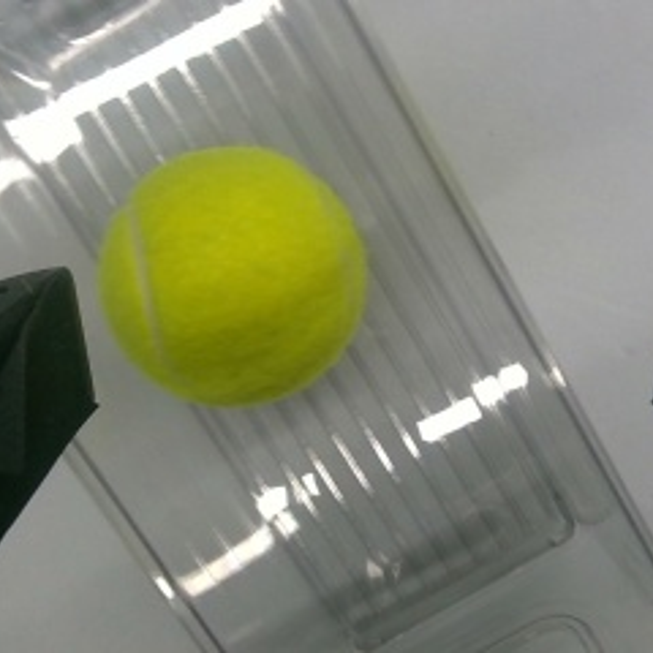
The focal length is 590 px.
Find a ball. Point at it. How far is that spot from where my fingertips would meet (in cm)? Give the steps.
Where the fingertips would meet: at (374, 301), depth ≈ 10.8 cm
Ball: at (235, 276), depth ≈ 11.9 cm
Forward = object depth - fingertip depth = 11.9 - 10.8 = 1.1 cm
Right of the fingertips ≈ -2.8 cm
Down from the fingertips ≈ -0.6 cm
Distance = √(forward² + right² + down²) = √(1.1² + (-2.8)² + (-0.6)²) = 3.1 cm
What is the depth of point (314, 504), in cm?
20.3
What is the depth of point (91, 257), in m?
0.19
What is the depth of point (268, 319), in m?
0.12
